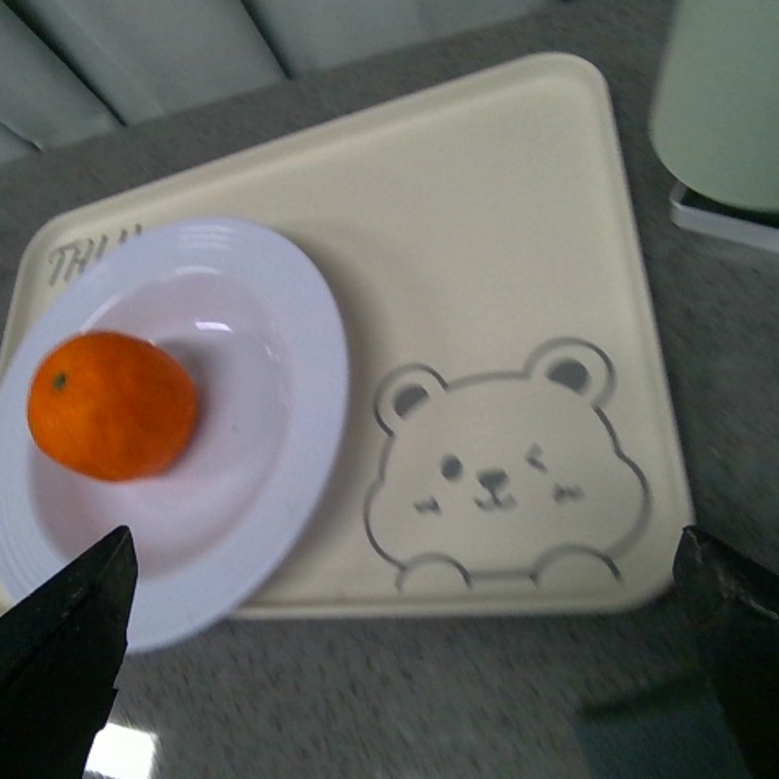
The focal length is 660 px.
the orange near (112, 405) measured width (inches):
3.0
